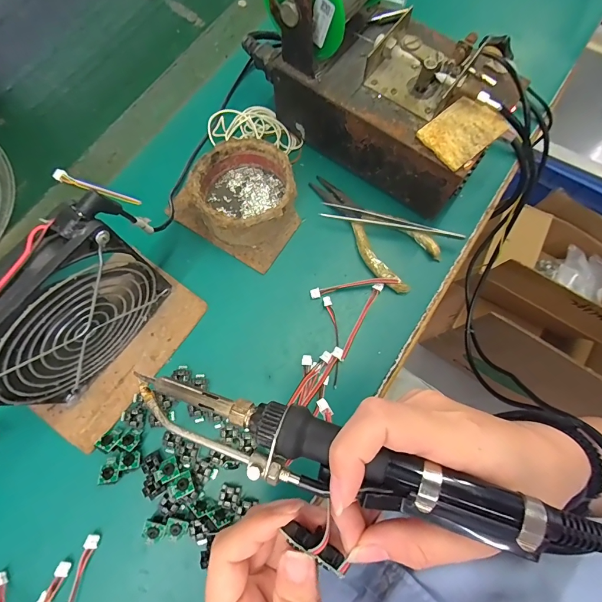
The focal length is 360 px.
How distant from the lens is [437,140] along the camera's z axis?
26.2 cm

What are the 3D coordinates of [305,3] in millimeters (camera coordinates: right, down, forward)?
(3, -196, 234)

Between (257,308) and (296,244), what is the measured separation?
68 millimetres

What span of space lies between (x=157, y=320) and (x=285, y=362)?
0.372 feet

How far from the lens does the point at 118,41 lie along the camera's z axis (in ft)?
1.26

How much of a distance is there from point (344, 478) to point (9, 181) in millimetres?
338

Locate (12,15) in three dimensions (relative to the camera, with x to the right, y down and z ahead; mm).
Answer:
(-316, -313, 390)

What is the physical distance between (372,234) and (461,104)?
11.8 centimetres

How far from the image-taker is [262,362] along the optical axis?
295mm

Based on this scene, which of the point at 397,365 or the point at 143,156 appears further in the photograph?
the point at 143,156

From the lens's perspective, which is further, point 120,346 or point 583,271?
point 583,271

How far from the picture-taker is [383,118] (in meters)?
0.27

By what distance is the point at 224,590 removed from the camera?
159mm

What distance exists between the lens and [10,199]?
11.80 inches

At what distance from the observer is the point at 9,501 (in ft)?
0.87

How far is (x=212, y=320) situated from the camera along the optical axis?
30.3 centimetres

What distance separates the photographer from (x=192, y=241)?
32.1 cm

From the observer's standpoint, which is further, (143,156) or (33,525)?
(143,156)

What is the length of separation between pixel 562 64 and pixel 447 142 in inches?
8.92

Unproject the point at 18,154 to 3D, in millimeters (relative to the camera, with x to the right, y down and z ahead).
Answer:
(-276, -143, 348)

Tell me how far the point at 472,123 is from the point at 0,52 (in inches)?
18.71

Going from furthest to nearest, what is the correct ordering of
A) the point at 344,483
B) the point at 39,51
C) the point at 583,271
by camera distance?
1. the point at 583,271
2. the point at 39,51
3. the point at 344,483

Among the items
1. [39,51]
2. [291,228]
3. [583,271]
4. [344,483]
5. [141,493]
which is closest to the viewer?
[344,483]
